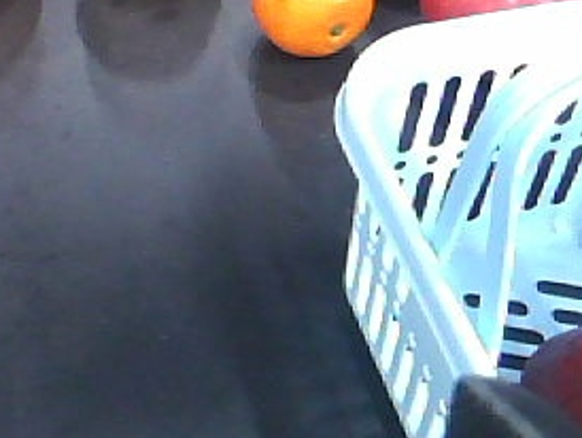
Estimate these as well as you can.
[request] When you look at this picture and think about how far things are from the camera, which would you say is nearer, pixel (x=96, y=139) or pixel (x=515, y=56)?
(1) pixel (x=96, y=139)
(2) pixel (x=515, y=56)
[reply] (2)
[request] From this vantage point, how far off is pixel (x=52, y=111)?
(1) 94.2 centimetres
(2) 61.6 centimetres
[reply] (2)
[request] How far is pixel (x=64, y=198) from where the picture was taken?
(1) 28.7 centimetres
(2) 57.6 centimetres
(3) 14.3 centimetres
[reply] (2)
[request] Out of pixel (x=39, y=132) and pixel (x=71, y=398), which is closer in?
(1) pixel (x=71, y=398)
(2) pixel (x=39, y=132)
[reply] (1)
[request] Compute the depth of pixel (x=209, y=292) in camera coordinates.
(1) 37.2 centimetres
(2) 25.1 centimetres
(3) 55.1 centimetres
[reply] (3)
